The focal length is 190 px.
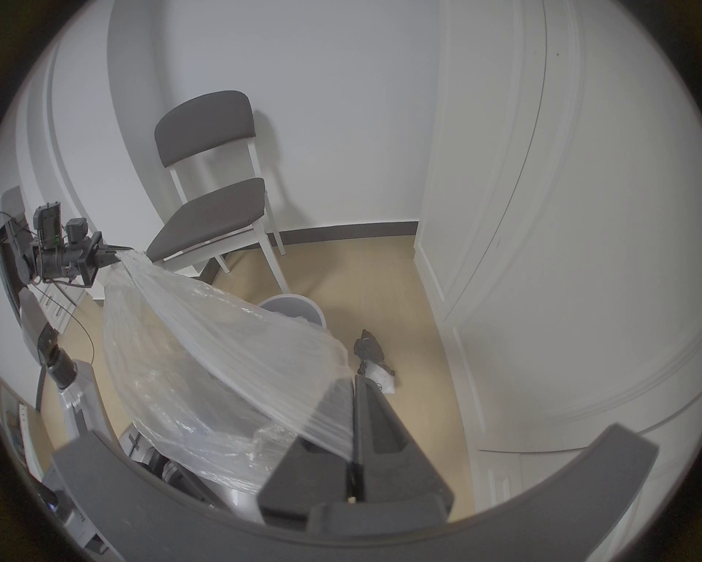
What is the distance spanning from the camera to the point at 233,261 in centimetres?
97.7

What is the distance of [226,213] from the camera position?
44.6cm

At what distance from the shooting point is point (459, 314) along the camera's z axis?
0.492 metres

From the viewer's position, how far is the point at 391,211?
37.12 inches

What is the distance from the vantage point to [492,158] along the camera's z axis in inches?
10.97

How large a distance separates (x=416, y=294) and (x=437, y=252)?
9.34 inches

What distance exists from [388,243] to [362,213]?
0.216 metres

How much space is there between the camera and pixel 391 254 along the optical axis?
3.139 ft

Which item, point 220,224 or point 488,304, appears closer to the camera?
point 488,304

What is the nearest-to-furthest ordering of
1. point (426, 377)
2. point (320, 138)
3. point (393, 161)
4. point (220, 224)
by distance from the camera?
point (220, 224) → point (426, 377) → point (320, 138) → point (393, 161)

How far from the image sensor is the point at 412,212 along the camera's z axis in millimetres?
950

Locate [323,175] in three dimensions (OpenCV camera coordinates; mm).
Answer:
(-122, -480, 783)

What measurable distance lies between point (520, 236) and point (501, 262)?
0.233 ft

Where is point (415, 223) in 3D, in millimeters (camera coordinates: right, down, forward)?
(361, -328, 1002)

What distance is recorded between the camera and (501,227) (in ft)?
0.977

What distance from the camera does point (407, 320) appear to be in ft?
2.309

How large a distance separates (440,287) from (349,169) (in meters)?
0.624

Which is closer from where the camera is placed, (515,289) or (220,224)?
(515,289)

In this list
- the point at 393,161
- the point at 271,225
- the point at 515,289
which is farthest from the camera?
the point at 271,225

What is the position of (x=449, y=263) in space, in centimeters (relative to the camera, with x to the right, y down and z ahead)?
(29.8, -5.7, 52.9)

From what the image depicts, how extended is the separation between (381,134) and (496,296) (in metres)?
0.733

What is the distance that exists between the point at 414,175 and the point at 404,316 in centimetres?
64.3

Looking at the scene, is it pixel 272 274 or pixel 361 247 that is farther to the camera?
pixel 361 247
